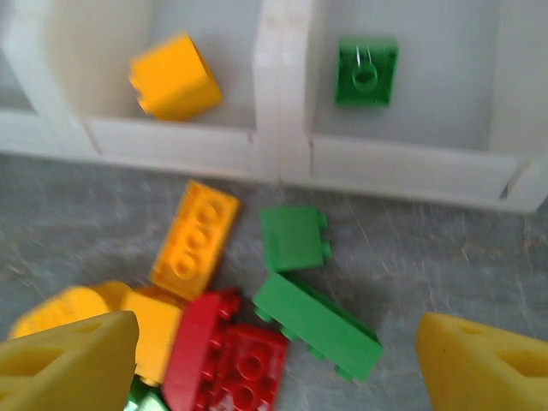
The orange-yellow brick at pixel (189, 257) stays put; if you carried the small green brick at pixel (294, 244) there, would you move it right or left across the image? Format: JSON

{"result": "left"}

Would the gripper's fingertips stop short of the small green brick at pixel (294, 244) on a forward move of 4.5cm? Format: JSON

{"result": true}

